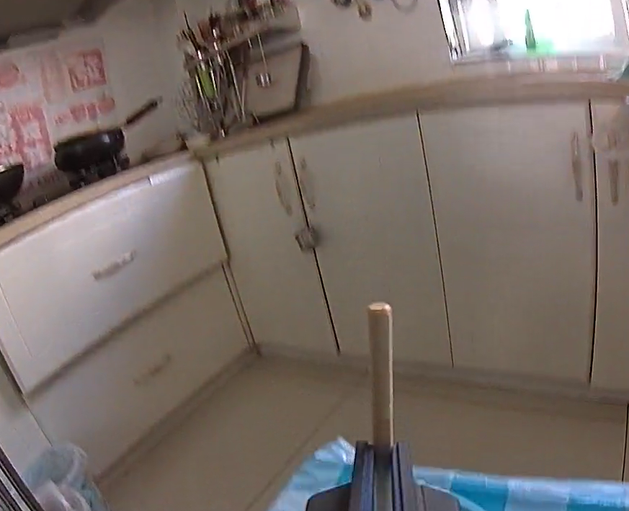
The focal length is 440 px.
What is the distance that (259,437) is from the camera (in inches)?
45.52

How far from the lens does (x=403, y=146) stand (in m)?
0.98

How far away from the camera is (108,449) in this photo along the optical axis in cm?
107.1

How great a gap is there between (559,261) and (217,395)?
1128 millimetres

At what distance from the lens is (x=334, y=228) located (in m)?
1.17

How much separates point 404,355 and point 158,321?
2.377ft

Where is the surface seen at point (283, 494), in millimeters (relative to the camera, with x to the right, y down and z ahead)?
(-37, 234, 396)

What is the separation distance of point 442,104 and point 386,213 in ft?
1.00

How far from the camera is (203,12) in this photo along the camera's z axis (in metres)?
1.73

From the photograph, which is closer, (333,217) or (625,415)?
(625,415)

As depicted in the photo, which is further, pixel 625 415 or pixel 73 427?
pixel 73 427

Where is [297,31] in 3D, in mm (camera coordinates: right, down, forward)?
(-97, -893, 1598)

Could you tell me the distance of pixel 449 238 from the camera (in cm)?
99.0

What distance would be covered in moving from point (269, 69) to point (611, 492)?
1704 millimetres

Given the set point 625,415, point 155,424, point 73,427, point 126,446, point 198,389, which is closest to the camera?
point 625,415

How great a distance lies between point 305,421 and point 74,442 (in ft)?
2.17

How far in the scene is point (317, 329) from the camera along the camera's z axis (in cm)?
135.8

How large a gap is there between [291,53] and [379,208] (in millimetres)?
895

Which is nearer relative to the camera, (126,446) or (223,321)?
(126,446)

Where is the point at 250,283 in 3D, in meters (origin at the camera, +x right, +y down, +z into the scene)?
(-0.210, 0.088, 1.445)

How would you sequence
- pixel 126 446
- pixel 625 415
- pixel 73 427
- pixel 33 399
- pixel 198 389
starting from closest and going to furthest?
pixel 625 415 < pixel 33 399 < pixel 73 427 < pixel 126 446 < pixel 198 389

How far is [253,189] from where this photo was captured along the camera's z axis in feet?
4.20

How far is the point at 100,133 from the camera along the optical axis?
4.302ft
